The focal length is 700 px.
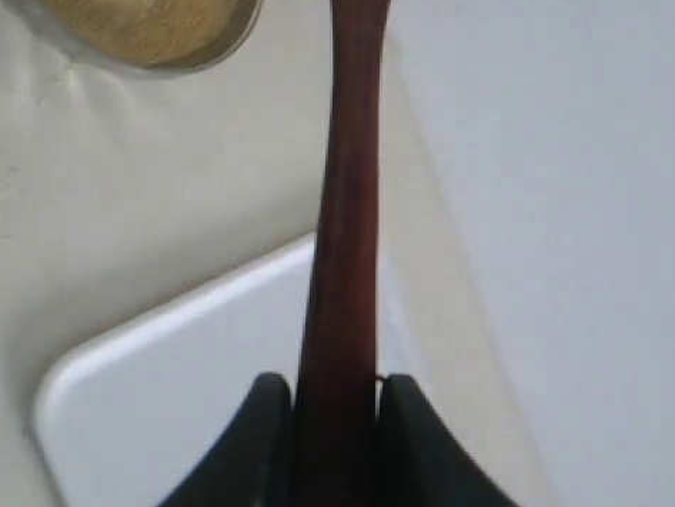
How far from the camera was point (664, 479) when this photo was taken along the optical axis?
563 mm

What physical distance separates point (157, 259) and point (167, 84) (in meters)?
0.098

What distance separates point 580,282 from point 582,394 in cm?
11.1

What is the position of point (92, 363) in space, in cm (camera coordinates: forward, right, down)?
(35.6, -12.3, 5.5)

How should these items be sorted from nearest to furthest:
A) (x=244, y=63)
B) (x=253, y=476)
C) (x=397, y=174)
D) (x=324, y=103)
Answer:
(x=253, y=476)
(x=244, y=63)
(x=324, y=103)
(x=397, y=174)

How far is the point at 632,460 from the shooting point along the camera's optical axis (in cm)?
57.6

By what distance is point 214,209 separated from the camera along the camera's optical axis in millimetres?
414

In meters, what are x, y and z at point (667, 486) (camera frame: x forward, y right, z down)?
(0.564, 0.260, 0.183)

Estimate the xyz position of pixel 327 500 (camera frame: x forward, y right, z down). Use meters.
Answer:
(0.102, -0.001, 0.035)

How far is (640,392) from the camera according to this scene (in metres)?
0.536

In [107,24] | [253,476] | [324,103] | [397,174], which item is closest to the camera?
[253,476]

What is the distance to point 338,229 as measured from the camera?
10.9cm

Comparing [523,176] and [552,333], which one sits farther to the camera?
[552,333]

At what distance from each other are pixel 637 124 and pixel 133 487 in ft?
1.184

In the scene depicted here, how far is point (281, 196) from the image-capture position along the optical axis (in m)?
0.451

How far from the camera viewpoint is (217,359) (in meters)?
0.413

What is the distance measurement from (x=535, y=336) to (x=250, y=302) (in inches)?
10.54

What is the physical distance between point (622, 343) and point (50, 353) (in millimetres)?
394

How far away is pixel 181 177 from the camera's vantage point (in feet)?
1.310

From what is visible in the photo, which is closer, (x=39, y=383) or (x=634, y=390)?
(x=39, y=383)

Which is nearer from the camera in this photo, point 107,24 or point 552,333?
point 107,24

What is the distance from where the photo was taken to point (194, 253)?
404 mm

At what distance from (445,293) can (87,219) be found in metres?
0.303
